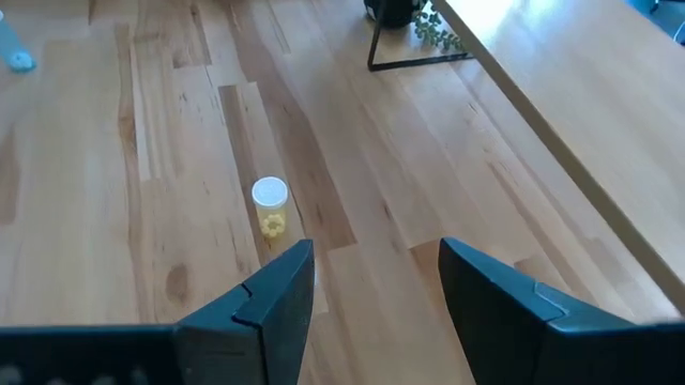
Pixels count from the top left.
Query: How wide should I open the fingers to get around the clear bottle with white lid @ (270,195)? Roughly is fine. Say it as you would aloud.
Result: Twenty-two millimetres.
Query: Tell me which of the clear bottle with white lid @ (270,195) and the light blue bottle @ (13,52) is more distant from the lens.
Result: The light blue bottle.
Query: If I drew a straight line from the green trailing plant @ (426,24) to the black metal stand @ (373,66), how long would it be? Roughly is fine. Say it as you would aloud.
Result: One hundred twenty-four millimetres.
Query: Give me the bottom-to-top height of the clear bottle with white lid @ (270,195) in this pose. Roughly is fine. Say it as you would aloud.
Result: Sixty-one millimetres.
